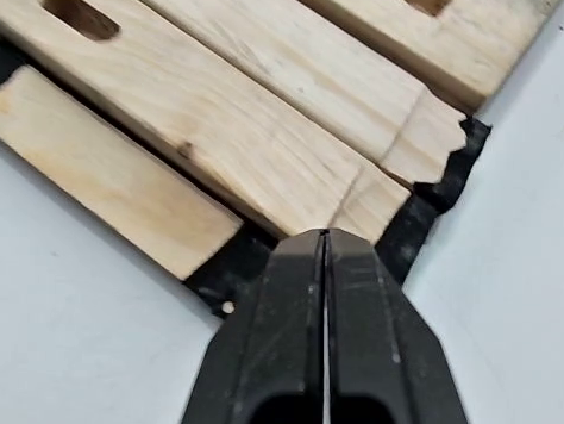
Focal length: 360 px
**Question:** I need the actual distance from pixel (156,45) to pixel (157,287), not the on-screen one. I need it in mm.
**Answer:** 78 millimetres

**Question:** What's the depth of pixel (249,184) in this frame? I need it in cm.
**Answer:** 10.8 centimetres

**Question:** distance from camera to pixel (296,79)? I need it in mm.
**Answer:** 121 millimetres

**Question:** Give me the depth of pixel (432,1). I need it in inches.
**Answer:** 5.4 inches

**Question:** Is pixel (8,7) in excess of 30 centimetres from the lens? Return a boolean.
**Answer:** false

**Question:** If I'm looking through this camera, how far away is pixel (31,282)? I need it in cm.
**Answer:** 11.6 centimetres

